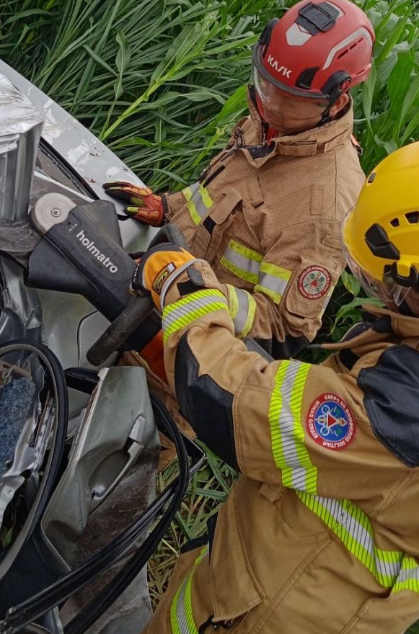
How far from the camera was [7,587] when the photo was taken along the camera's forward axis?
3.80 feet

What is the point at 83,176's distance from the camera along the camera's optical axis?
1.87 m

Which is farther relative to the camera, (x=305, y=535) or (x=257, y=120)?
(x=257, y=120)

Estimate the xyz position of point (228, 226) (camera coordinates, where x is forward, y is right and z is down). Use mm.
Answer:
(2040, 60, -277)

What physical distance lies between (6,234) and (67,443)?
432 mm

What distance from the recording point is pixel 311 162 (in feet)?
6.28

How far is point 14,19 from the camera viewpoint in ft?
9.40

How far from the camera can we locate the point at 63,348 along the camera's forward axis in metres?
1.45

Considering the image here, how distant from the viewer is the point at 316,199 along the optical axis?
1.86 metres

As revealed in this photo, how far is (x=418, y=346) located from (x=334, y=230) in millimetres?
821

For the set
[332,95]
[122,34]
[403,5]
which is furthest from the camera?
[403,5]

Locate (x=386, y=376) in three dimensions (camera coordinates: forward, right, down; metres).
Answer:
(1.03, 0.28, 0.09)

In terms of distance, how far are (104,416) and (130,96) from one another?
217 cm

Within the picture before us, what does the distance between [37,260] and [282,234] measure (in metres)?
0.80

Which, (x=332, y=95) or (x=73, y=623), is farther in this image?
(x=332, y=95)

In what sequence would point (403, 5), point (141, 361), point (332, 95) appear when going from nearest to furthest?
point (141, 361) < point (332, 95) < point (403, 5)

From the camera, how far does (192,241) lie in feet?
7.05

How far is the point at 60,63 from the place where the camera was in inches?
116

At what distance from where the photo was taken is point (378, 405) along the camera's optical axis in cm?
101

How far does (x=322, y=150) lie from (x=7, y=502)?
1300 mm

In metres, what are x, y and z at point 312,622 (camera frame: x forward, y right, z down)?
(1.18, 0.19, 0.55)

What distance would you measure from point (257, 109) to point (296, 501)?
4.21 ft

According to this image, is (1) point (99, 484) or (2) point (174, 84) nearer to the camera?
(1) point (99, 484)
